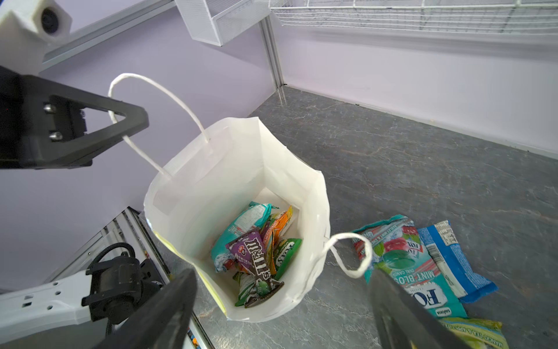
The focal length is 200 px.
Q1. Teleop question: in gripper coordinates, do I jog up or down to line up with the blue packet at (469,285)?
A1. Down.

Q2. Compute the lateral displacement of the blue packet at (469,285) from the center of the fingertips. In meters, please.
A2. Right by 0.302 metres.

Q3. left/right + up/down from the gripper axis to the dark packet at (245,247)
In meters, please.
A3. Left by 0.059 metres / down by 0.159 metres.

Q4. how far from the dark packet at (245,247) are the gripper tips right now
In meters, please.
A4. 0.239 metres.

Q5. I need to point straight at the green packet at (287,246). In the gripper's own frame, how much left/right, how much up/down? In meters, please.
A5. Right by 0.011 metres / down by 0.178 metres.

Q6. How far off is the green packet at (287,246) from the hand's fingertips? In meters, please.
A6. 0.260 metres.

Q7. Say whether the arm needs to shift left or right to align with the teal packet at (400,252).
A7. Right.

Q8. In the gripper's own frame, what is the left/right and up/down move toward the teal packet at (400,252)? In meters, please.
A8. Right by 0.218 metres / down by 0.200 metres.

